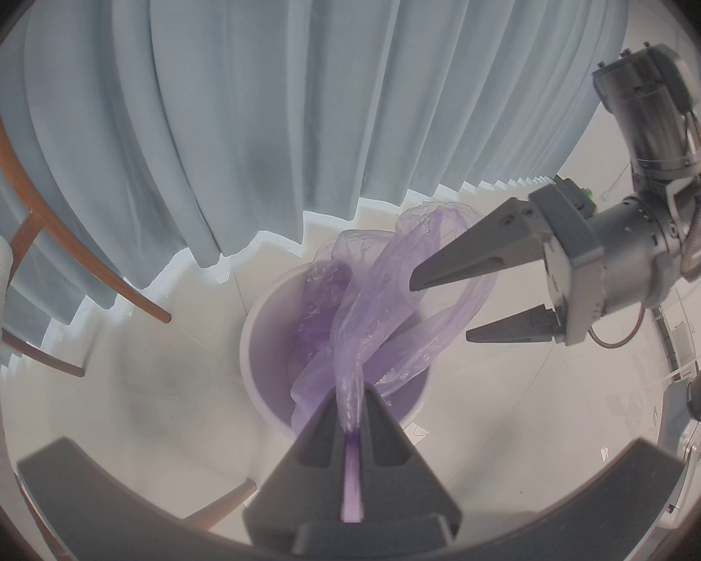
Let me know whether point [270, 231] is farther from the camera than 0.2 meters.
yes

Point [251, 319] — depth?
0.222 meters

How far off is point [270, 99] from whoever took this picture?
0.265 meters

Which one's nearer, point [303, 256] or point [181, 113]?
point [181, 113]

Is point [447, 429] less than 0.8 meters from the camera?
yes

